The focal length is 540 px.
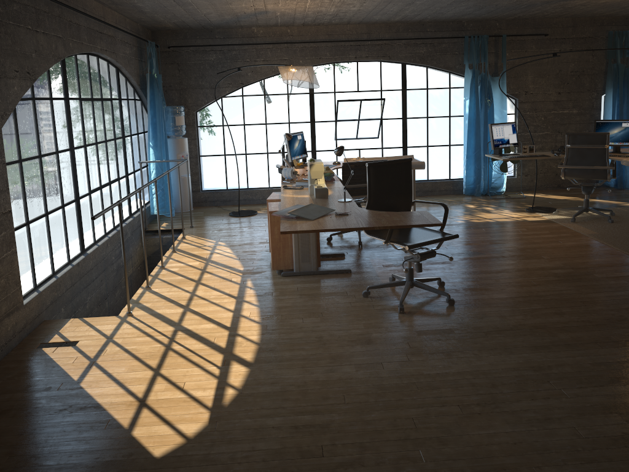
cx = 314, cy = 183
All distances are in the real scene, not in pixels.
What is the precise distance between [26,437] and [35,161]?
97.8ft

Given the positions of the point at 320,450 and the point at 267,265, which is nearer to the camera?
the point at 320,450

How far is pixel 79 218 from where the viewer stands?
477 cm

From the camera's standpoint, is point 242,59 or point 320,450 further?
point 242,59

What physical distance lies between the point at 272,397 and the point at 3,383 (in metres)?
1.53

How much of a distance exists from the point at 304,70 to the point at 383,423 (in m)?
4.07

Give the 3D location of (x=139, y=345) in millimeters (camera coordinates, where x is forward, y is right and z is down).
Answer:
(3410, -1103, 1021)

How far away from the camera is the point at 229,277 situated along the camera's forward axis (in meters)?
4.67

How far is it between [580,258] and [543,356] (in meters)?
2.09

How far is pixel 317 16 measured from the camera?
6794mm

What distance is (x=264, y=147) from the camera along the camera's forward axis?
877 inches

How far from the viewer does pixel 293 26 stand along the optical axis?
7.61 meters

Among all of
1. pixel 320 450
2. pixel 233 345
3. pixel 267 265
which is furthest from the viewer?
pixel 267 265

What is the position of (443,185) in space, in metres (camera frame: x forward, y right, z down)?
(8.10, 1.92, 0.03)

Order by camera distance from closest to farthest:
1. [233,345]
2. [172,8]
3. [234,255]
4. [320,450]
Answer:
[320,450], [233,345], [234,255], [172,8]

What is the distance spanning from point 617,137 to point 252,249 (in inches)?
172

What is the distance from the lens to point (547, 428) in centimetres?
242

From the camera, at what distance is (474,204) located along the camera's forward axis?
24.0 ft

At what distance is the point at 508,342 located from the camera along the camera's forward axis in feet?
10.7

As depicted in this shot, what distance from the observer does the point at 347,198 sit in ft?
13.4

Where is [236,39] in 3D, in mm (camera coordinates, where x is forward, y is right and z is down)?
(7612, -1100, -2024)

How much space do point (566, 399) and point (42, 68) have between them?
13.2ft

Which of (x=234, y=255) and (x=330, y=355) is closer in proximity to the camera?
(x=330, y=355)
